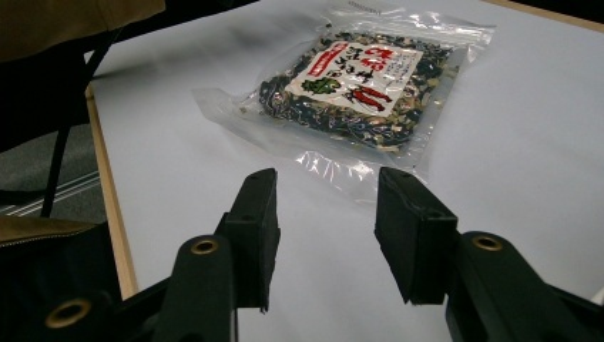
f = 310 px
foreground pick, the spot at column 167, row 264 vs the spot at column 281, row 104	The spot at column 167, row 264.
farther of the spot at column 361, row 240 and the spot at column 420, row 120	The spot at column 420, row 120.
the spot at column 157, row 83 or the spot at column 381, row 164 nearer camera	The spot at column 381, row 164.
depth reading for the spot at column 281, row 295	6.9 inches.
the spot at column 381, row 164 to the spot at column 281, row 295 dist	4.3 inches.
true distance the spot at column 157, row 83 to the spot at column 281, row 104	6.8 inches.
